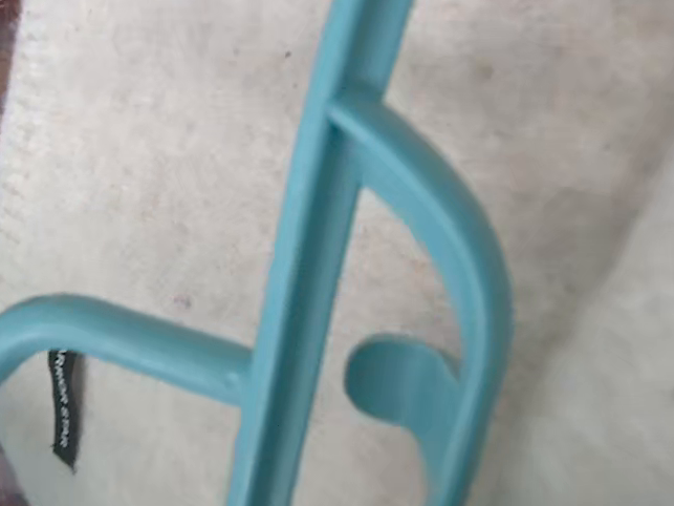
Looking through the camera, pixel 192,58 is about 18.2cm away.
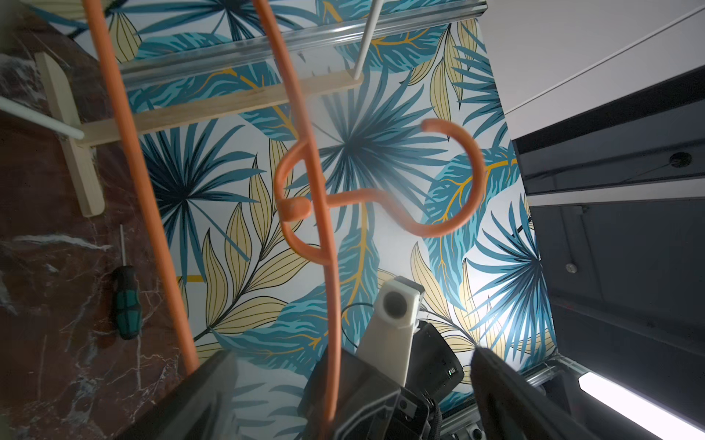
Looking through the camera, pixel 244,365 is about 60.8cm away.
